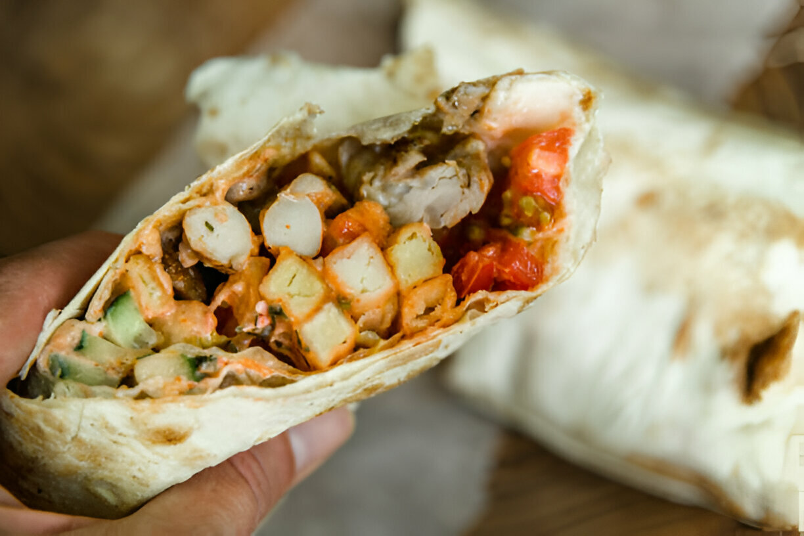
depth at the cucumber slice near (x=172, y=366): 0.152m
spatial distance the red tomato piece near (x=497, y=268) to the sliced vegetable piece near (x=537, y=177): 0.020m
Euclidean the cooked meat chunk near (x=421, y=182)–the diced potato cube near (x=362, y=278): 0.024m
camera range to the red tomato piece near (x=497, y=268): 0.161m
depth at the sliced vegetable piece near (x=537, y=177): 0.161m
point-to-point distance the cucumber slice near (x=172, y=366)–the spot at pixel (x=77, y=394): 0.020m
